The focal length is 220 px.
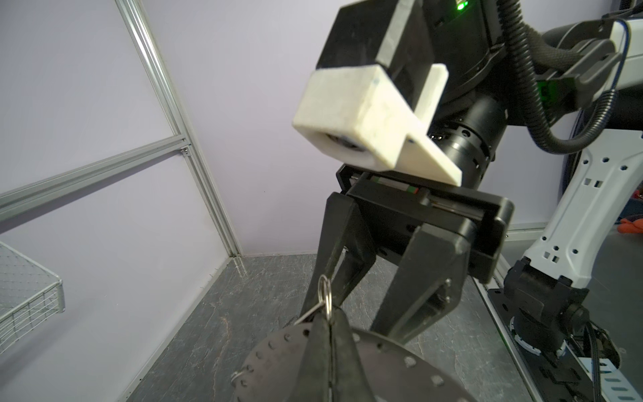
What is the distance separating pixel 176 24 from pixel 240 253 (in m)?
0.674

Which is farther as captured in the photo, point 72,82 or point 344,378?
point 72,82

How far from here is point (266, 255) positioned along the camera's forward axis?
810 millimetres

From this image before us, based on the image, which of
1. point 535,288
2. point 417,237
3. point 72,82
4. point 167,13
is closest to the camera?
point 417,237

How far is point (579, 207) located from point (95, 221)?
0.822 meters

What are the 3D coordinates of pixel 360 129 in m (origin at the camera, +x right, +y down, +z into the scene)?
(0.010, -0.018, 0.061)

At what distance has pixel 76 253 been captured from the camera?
1.406ft

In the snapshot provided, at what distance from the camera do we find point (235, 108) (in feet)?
2.055

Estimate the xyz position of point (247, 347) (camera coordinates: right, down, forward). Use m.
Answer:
(-0.167, 0.302, 0.488)

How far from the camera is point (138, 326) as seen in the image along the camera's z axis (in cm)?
51.5

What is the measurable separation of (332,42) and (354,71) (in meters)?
0.020

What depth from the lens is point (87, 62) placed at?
0.465m

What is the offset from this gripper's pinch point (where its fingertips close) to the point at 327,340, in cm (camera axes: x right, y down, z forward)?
(0.1, -0.5, -1.8)

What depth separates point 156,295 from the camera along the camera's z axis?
56.4 centimetres

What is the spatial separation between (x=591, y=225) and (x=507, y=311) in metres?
0.224

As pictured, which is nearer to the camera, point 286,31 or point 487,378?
point 487,378

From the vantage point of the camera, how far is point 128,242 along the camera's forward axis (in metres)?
0.518

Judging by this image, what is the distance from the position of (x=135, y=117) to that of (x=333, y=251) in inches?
26.25

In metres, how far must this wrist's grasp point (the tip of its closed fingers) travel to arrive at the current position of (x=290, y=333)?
0.018

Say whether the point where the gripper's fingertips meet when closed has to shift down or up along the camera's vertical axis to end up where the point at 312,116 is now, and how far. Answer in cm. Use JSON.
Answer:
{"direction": "up", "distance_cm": 7.6}

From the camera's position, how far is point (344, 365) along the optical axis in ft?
0.218

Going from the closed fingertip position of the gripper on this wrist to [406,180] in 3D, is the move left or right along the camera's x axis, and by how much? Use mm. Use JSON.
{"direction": "right", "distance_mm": 45}

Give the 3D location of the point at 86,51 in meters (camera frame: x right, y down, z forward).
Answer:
(-0.492, -0.284, 0.464)

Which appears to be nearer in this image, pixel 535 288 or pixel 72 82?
pixel 535 288

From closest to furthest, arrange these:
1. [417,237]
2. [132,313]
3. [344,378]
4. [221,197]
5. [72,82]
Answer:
[344,378] → [417,237] → [72,82] → [132,313] → [221,197]

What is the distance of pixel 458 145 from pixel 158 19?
76.9cm

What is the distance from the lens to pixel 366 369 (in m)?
0.080
